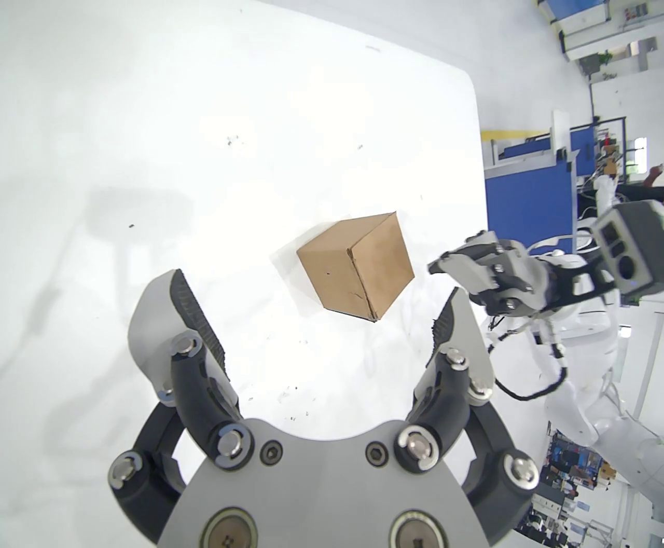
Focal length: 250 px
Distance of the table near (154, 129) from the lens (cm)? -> The camera is 18.6 cm from the table near (154, 129).
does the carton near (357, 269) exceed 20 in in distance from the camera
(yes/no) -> no
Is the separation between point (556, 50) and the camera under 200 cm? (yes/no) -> no
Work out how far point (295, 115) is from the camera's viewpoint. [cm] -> I'd say 26.4 cm.
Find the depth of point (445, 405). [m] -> Roughly 0.066 m from the viewpoint.
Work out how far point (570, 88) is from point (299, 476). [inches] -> I'd say 287.9 in.
